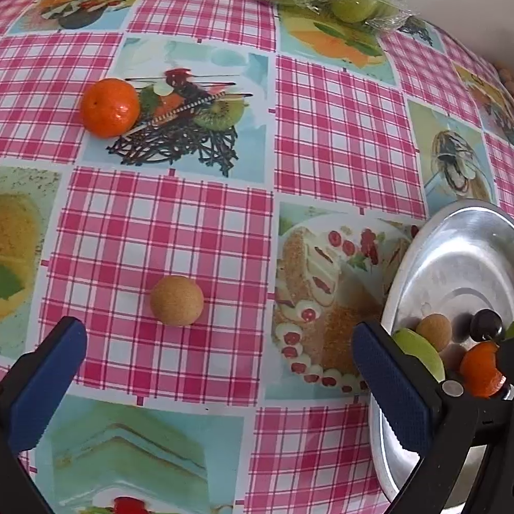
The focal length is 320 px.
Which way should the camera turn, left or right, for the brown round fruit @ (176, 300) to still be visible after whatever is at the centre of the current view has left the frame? left
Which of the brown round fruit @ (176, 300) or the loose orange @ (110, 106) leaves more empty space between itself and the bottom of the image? the loose orange
